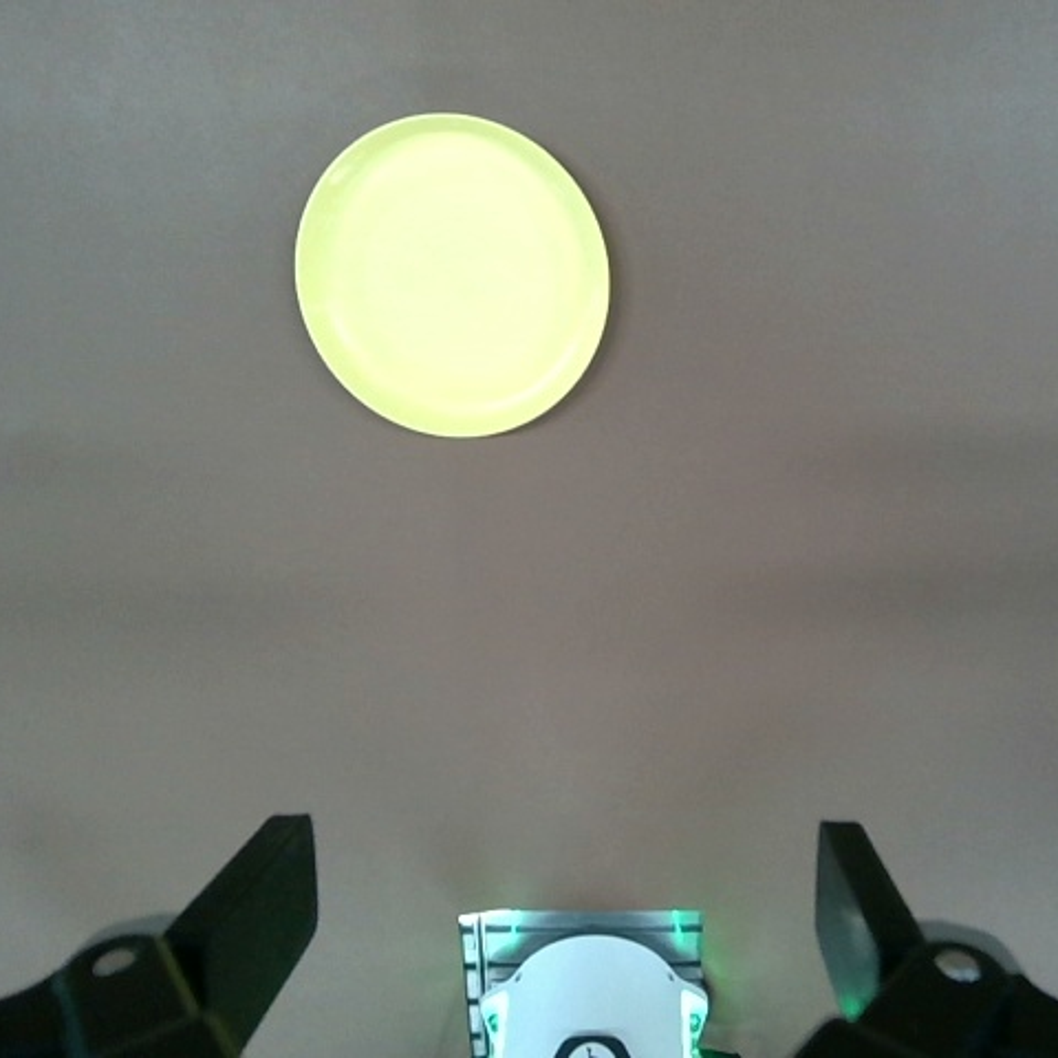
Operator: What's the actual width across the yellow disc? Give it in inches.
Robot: 7.2 inches
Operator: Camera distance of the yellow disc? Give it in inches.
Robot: 20.2 inches
